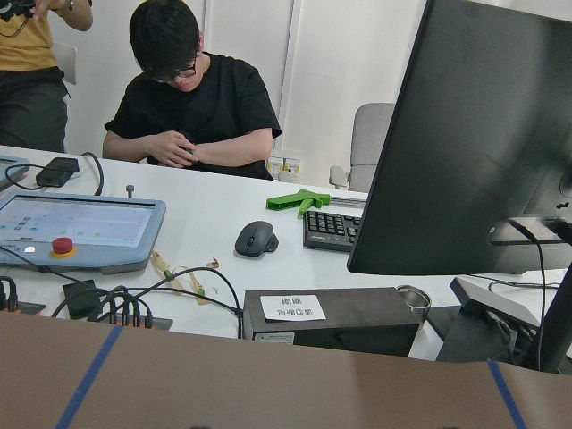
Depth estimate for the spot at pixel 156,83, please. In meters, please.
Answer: 1.31 meters
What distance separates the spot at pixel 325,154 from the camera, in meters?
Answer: 2.36 meters
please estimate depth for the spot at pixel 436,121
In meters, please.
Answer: 0.42 meters
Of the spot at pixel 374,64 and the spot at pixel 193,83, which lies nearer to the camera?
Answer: the spot at pixel 193,83
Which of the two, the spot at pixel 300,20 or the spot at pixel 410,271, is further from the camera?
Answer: the spot at pixel 300,20
